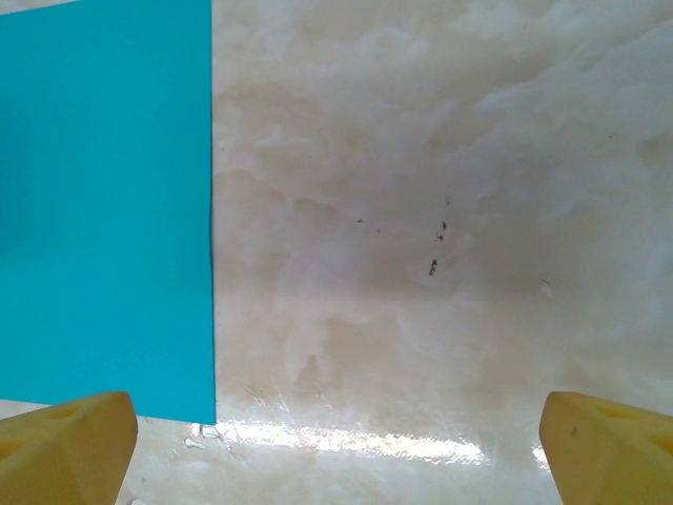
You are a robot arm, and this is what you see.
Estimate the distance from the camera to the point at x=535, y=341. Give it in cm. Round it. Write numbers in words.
Fifteen centimetres.
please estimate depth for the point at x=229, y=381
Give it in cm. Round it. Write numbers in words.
Eighteen centimetres.
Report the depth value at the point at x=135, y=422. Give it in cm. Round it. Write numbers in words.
Nine centimetres.
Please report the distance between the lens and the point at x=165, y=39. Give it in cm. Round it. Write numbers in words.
Eighteen centimetres.
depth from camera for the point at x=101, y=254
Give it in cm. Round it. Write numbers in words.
Twenty centimetres.
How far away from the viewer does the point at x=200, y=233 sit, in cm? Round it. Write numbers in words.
Eighteen centimetres.
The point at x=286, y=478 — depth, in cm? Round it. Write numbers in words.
Seventeen centimetres.
